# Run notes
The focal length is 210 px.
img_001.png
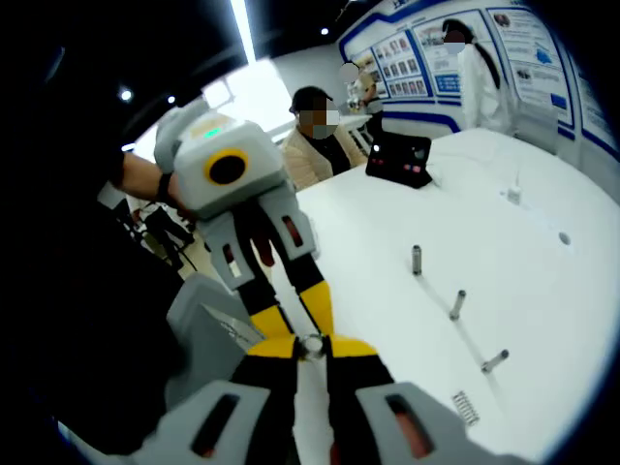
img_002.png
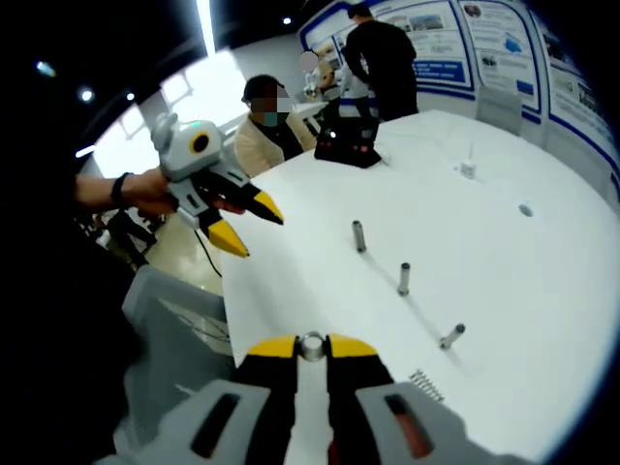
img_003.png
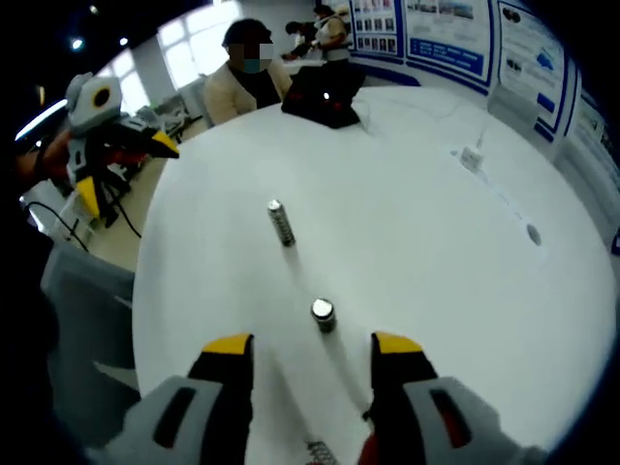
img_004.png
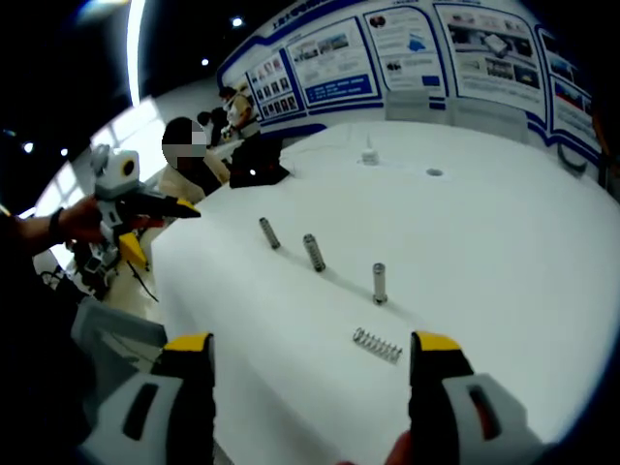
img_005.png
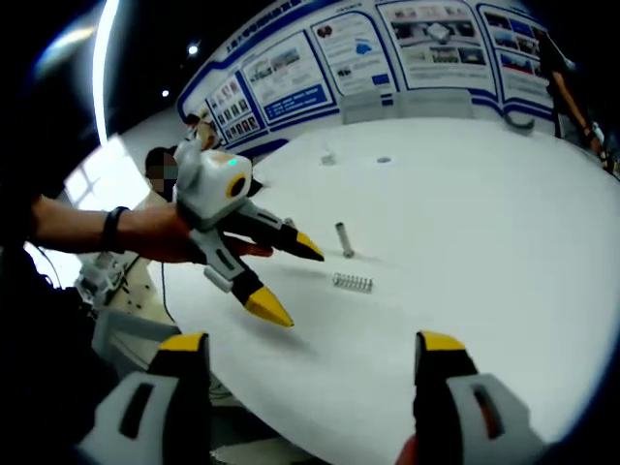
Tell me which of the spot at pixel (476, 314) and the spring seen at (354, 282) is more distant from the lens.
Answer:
spring seen at (354, 282)
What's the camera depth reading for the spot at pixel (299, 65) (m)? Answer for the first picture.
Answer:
3.07
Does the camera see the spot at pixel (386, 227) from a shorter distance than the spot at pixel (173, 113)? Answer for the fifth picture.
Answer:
Yes.
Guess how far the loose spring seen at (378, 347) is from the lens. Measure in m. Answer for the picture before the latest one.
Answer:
0.17
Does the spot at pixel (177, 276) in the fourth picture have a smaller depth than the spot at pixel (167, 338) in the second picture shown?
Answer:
No.
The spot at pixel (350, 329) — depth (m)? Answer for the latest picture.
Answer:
0.21
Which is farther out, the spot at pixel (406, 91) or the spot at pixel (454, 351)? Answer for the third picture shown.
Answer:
spot at pixel (406, 91)
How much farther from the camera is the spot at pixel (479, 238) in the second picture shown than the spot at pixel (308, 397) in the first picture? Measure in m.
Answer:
0.04
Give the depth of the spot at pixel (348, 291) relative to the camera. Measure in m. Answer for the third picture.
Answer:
0.18
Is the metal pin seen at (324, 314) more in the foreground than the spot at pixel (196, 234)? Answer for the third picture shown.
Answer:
Yes.
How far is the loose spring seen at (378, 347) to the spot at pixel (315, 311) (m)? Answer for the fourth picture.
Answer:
0.08
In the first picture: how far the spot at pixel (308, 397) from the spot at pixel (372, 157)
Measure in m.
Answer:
0.65
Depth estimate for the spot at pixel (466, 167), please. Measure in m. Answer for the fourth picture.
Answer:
0.37
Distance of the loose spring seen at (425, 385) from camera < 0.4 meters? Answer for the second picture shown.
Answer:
Yes.
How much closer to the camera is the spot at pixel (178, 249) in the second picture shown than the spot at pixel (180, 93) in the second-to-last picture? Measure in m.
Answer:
0.46
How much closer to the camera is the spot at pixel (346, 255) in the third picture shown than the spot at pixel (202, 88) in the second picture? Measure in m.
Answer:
2.53
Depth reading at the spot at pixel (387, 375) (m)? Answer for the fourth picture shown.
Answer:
0.15
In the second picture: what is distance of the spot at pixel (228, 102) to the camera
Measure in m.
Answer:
3.12
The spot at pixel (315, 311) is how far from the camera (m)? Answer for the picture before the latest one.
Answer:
0.22
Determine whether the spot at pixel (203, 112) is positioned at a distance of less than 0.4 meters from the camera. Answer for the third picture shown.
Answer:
No.
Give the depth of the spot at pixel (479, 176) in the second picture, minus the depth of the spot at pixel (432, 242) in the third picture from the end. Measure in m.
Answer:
0.15
